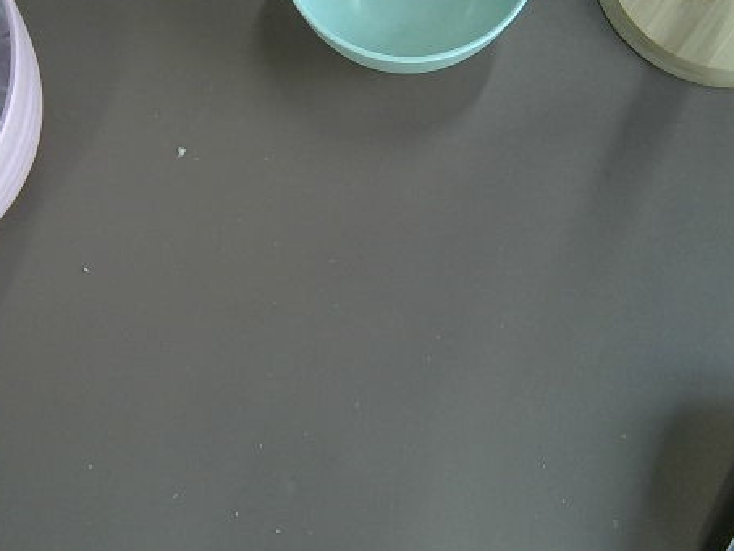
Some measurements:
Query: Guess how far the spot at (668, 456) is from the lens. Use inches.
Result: Close to 15.0 in.
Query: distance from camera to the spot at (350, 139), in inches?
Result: The spot at (350, 139) sits about 16.2 in away.
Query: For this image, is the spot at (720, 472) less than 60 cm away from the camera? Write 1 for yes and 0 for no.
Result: 1
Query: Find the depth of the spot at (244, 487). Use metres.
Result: Close to 0.385 m.
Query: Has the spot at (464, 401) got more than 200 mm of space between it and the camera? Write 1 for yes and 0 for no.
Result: 1
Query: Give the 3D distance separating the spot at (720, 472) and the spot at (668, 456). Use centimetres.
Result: Approximately 2.6 cm.
